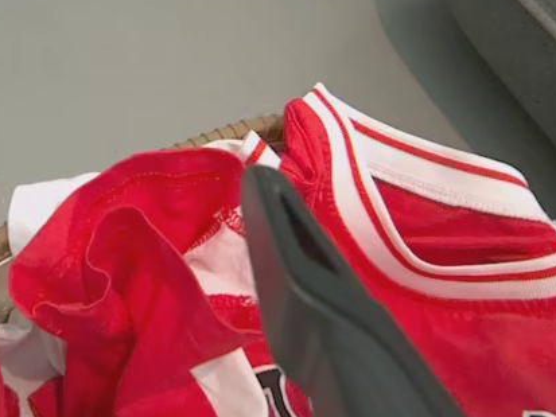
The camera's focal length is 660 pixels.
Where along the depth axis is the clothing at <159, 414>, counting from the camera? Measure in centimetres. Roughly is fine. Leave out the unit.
25
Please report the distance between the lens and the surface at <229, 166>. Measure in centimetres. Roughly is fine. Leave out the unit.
24
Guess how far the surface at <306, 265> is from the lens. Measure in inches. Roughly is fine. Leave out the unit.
4
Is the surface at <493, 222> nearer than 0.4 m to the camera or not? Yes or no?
yes
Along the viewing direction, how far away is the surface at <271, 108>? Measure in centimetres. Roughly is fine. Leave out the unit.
48
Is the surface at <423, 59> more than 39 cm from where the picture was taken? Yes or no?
yes
